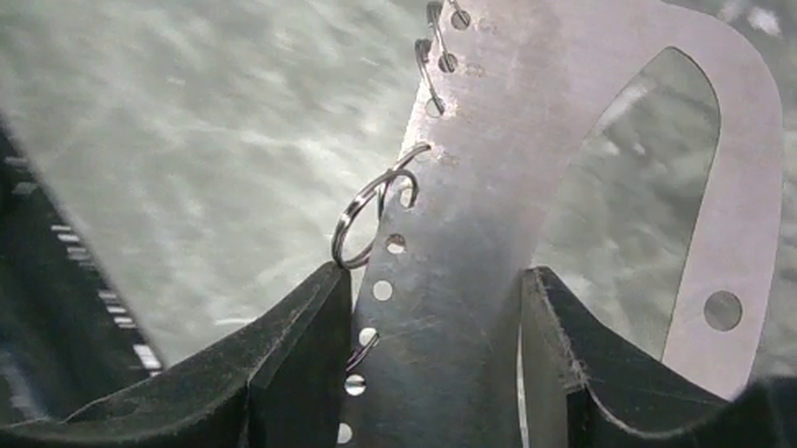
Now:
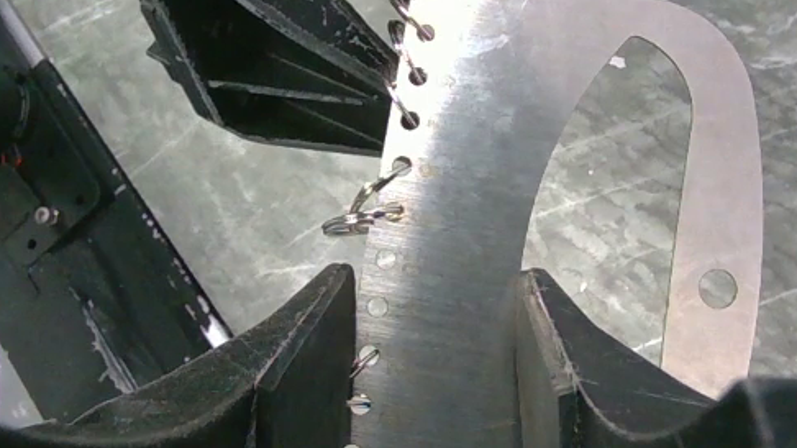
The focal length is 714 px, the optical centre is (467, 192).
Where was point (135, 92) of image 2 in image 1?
[29, 44]
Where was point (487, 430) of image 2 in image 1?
moved
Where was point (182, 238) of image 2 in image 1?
[114, 262]
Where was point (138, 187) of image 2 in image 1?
[48, 186]
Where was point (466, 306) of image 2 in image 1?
moved
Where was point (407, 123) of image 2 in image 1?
moved
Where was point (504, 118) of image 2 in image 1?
moved
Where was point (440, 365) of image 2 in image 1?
moved
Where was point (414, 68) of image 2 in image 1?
moved
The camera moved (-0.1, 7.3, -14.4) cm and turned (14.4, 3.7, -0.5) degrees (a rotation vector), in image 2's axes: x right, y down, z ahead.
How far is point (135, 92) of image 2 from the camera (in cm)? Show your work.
Same point in image 1: (29, 44)
Lens distortion: small
Corrected for the turn = (29, 44) rotated by (-14.4, -3.7, 0.5) degrees = (-26, 219)
Parallax in x = -26 - 135 = -161 px
Pixels from centre = -26 - 467 = -493 px
Depth = (focal length * move right - pixels from centre * move ahead) / parallax = (714 * (-0.1) - (-493) * (-14.4)) / (-161) = (-71.4 - 7099.2) / (-161) = -7170.6 / (-161) = 44.5 cm
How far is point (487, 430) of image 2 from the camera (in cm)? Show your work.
Same point in image 1: it moved, so can't triangulate
Depth by eye ~ 14.4 cm
